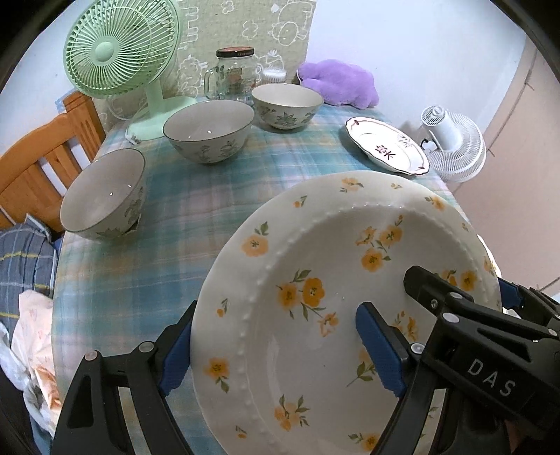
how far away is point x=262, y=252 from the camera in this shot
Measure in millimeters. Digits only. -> 99
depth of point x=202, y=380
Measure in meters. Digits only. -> 0.078
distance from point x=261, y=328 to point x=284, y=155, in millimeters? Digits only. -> 281
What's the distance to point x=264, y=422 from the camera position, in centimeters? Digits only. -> 7.6
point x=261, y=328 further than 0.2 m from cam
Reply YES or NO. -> NO.
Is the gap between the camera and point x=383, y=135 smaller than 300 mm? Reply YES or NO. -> NO.
